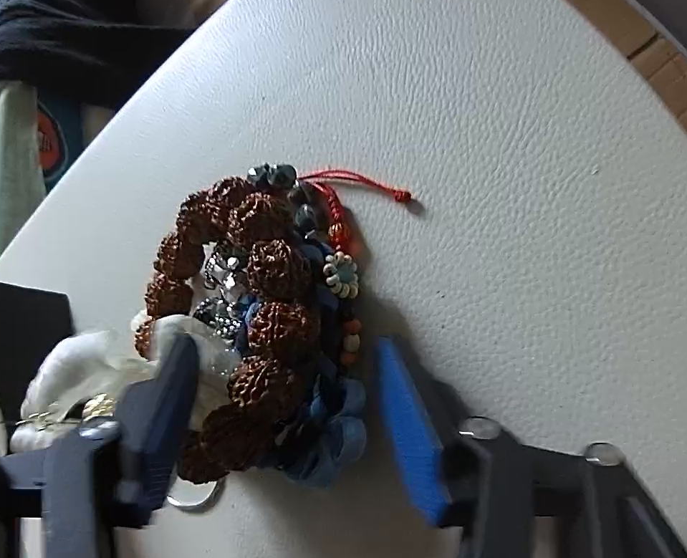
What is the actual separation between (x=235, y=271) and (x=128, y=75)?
0.65 m

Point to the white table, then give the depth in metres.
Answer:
(527, 170), 0.118 metres

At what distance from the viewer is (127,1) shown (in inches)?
31.44

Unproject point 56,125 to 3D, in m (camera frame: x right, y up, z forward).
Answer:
(-0.419, 0.220, 0.523)

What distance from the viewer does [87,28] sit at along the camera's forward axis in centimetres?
54.9

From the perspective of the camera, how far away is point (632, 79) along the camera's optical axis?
101 mm

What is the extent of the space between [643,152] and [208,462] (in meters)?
0.15

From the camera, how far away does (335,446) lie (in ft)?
0.38

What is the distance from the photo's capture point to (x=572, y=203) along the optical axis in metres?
0.11

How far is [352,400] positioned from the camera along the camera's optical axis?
0.12 metres

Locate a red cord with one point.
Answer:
(348, 176)

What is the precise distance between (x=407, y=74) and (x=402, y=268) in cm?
6.6

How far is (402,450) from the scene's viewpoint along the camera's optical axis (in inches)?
3.56

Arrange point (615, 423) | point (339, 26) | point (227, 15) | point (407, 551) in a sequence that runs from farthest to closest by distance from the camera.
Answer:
1. point (227, 15)
2. point (339, 26)
3. point (407, 551)
4. point (615, 423)

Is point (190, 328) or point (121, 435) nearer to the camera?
point (121, 435)

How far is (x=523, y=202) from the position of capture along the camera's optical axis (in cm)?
11.8

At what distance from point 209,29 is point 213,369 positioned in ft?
0.57

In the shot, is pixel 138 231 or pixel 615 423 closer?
pixel 615 423

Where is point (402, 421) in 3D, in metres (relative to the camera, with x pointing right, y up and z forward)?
(0.013, -0.031, 0.092)
